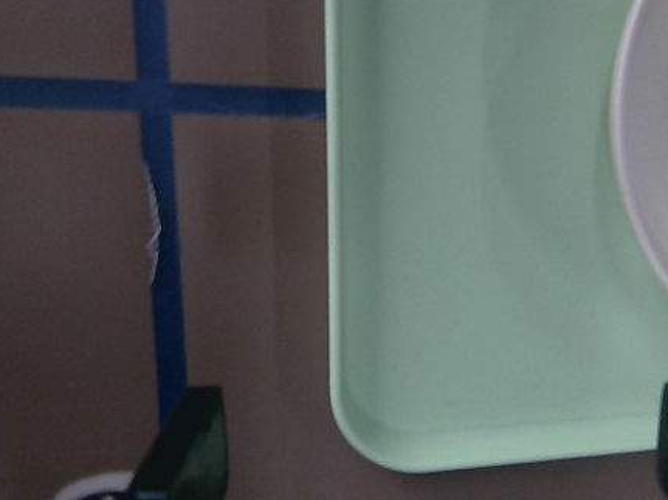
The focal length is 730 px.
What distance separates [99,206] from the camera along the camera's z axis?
23.8 centimetres

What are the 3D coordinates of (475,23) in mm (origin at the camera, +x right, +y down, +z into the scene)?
(48, -78, 244)

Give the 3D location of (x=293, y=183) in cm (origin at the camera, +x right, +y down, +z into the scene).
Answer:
(-1.4, -2.3, 24.7)

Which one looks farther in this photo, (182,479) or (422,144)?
(422,144)

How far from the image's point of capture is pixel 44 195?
0.768ft

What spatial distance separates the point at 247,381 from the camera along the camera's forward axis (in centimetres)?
25.7

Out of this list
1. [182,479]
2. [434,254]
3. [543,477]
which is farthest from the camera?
[543,477]

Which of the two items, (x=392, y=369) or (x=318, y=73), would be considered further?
(x=392, y=369)

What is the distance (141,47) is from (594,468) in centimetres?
23.3

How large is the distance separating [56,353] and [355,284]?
10.0 centimetres

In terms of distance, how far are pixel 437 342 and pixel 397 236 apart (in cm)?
4.3

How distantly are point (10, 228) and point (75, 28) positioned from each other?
0.065m

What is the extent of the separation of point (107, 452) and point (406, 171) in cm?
14.0

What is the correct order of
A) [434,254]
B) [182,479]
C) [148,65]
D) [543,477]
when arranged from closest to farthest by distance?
1. [182,479]
2. [148,65]
3. [434,254]
4. [543,477]

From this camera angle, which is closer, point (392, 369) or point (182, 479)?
point (182, 479)

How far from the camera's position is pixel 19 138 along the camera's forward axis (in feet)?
0.755

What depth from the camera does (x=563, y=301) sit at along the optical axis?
27.0 centimetres

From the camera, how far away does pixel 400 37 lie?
0.241 m

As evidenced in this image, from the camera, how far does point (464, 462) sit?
266 millimetres

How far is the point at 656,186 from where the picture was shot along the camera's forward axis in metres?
0.254

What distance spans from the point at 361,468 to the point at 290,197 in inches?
4.11

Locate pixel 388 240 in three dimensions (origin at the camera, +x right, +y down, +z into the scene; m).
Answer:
(0.019, -0.003, 0.254)

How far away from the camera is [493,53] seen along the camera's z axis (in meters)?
0.247
